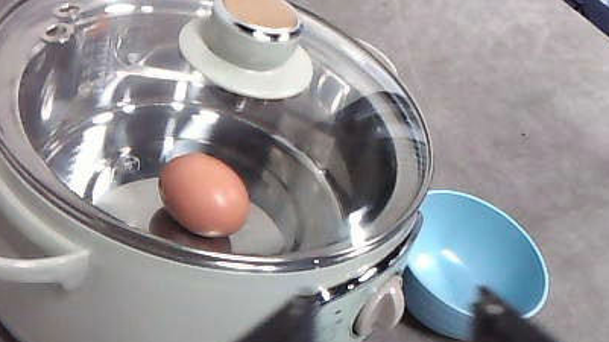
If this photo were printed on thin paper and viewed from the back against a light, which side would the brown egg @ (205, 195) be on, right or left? right
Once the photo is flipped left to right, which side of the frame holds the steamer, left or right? right
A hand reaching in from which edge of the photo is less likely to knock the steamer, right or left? right
